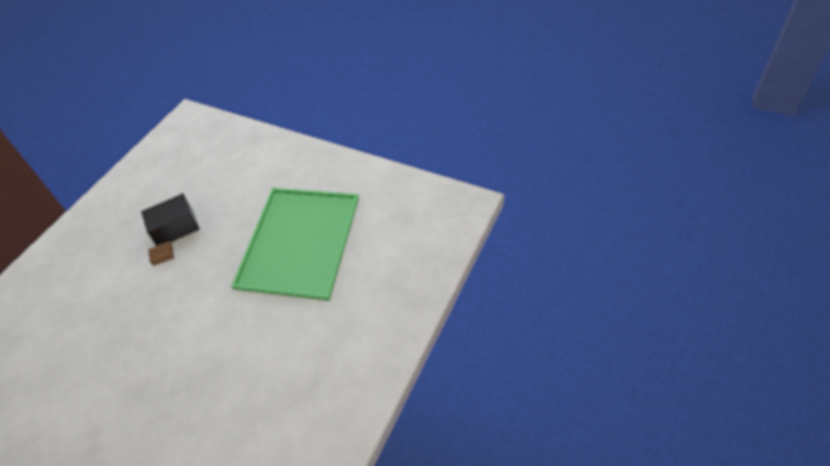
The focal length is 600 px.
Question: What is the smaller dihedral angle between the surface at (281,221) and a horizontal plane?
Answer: Around 0 deg.

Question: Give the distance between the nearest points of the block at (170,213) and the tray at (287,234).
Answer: Around 10.0 cm.

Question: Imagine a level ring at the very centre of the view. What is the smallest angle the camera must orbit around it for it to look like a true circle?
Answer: Around 37 deg.

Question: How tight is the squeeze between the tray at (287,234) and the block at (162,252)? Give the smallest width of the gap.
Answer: Around 11.9 cm.

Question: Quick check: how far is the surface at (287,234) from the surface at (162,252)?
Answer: Around 20.1 cm.

